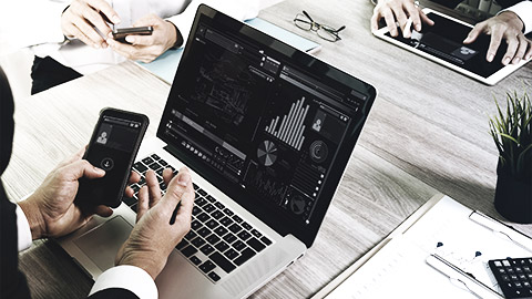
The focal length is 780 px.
**Is the laptop screen seen at (x=264, y=121) more than 2.6 feet wide, edge to edge?**
No.

**please estimate depth for the eyeglasses seen at (x=317, y=27)
Tell me briefly.**
About 6.0 feet from the camera.

**0.4 feet of clearance, enough for the black smartphone seen at (x=112, y=156)?**
Yes.

**Give the depth of the black smartphone seen at (x=112, y=156) relative to the camera. Tell me briefly.**
About 4.0 feet from the camera.

